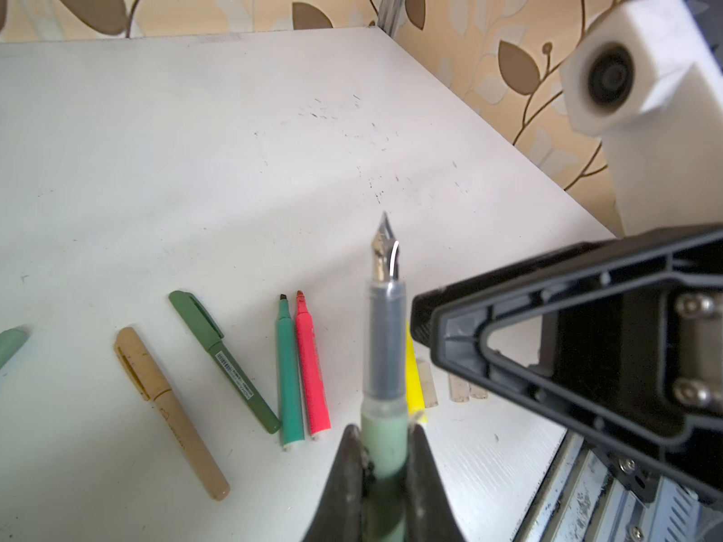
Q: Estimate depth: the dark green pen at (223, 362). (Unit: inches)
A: Somewhere near 9.6 inches.
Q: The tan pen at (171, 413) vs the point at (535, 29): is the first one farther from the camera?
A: no
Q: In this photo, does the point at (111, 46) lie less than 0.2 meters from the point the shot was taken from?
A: no
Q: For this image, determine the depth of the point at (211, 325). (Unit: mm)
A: It's 262 millimeters away.
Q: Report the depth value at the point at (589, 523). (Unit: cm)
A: Approximately 24.7 centimeters.
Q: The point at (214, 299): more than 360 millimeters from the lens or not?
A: no
